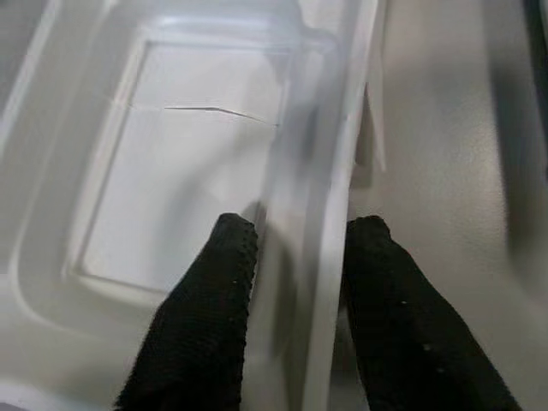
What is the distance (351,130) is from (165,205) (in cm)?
7.5

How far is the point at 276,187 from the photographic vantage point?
12.0 cm

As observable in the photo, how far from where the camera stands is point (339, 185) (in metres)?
0.085

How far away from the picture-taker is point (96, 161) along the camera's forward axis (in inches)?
5.41

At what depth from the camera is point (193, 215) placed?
125 mm

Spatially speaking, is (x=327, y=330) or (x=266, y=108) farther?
(x=266, y=108)

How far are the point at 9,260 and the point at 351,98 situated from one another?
12.2cm

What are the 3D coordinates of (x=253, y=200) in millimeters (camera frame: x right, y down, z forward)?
(-7, 0, 122)

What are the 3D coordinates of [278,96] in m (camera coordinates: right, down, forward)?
(0.001, -0.039, 0.130)

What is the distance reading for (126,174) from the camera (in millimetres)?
140

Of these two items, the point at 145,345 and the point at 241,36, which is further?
the point at 241,36

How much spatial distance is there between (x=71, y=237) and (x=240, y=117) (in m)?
0.078

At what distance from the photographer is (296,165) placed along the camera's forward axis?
0.380 feet

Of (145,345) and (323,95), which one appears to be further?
(323,95)

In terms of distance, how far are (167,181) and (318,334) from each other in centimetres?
8.3

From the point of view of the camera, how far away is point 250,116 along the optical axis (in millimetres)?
132

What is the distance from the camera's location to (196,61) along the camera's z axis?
0.466ft
